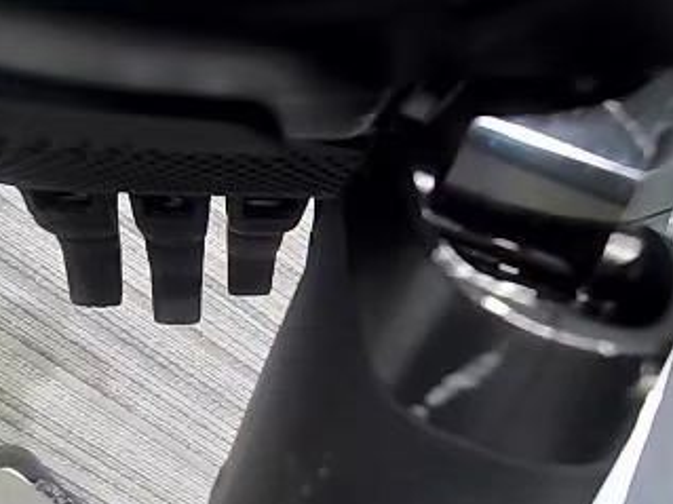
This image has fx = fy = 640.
How far away from the viewer does pixel (188, 456) sit? -> 589 millimeters from the camera.
How far away from the viewer does pixel (237, 176) sit? -> 76 millimeters from the camera.
How far away from the viewer does pixel (587, 260) sit? -> 65 millimeters from the camera.
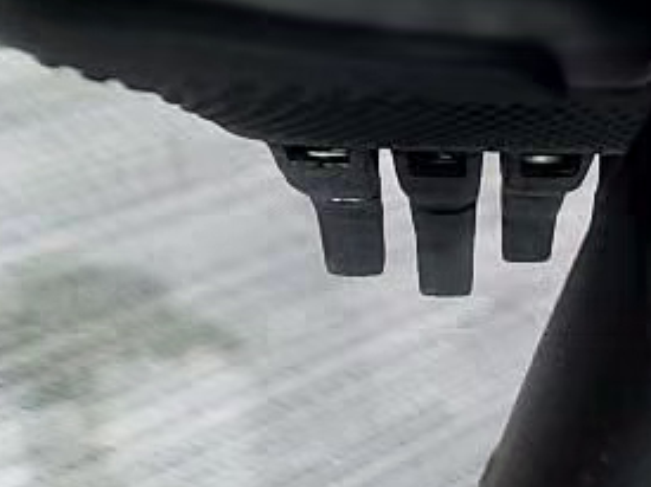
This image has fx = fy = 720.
How far away from the viewer does pixel (453, 386) sit? -> 637 millimeters from the camera.
How far away from the viewer does pixel (173, 34) sit? -> 67 millimeters from the camera.
How far away from the viewer does pixel (510, 459) sit? -> 78 millimeters from the camera.
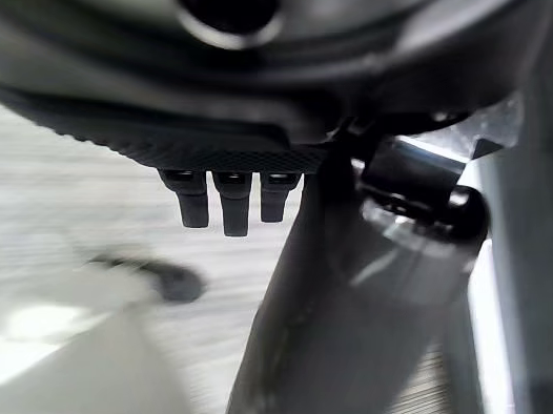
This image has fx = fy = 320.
How far away from the viewer does pixel (59, 145) sit? -> 531 millimeters from the camera.
How far away from the viewer does pixel (389, 406) sit? -> 70 millimeters from the camera.
How far away from the viewer does pixel (355, 183) sit? -> 63 millimeters from the camera.
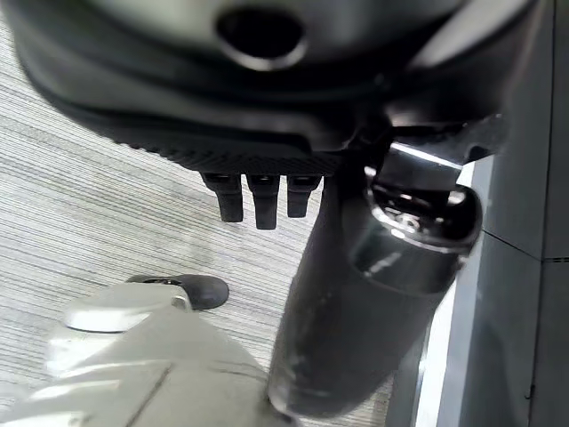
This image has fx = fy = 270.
How far away from the viewer does pixel (235, 400) sit? -> 137 millimeters from the camera.
How far away from the viewer does pixel (340, 245) sit? -> 62 millimeters from the camera.
How far away from the viewer does pixel (69, 64) sit? -> 46 millimeters from the camera.
